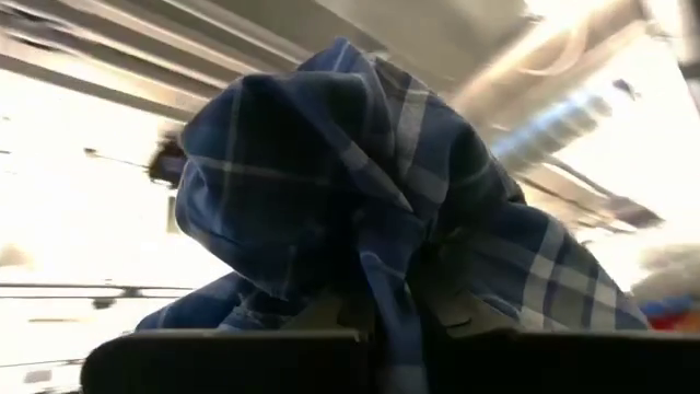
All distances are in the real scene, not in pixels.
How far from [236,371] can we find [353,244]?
0.06 meters

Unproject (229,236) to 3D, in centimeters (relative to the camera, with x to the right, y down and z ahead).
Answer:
(-3.0, 0.9, 8.7)

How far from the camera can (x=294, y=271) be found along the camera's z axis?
9.0 centimetres

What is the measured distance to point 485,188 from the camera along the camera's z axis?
0.10 meters

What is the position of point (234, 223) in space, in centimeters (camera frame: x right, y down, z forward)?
(-2.9, 0.6, 8.6)

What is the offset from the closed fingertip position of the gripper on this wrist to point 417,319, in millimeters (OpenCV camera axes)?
(3, 5, -39)

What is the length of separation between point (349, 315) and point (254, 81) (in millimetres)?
56

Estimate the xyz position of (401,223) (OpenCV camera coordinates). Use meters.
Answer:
(0.012, 0.006, 0.086)

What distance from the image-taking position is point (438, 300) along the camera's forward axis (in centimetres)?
6.8

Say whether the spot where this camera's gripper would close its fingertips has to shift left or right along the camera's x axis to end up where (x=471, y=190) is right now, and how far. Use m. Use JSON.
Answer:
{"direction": "right", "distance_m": 0.025}

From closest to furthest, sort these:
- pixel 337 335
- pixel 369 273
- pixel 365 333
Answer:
pixel 337 335 → pixel 365 333 → pixel 369 273

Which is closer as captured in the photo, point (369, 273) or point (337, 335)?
point (337, 335)

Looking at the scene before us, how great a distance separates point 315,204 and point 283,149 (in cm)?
1.5

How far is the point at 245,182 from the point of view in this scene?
3.34 inches

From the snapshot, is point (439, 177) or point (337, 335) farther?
point (439, 177)

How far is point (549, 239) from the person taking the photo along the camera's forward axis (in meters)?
0.11

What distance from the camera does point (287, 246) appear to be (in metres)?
0.09

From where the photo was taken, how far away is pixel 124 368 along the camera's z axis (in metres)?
0.03

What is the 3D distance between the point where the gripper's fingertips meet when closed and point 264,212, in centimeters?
4.2

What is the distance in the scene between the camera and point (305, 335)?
0.03 metres

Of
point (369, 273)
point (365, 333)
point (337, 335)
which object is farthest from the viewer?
point (369, 273)

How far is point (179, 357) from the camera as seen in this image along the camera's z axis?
0.03 m

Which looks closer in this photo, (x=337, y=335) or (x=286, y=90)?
(x=337, y=335)

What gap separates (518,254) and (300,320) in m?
0.07

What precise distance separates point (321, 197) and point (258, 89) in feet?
0.10
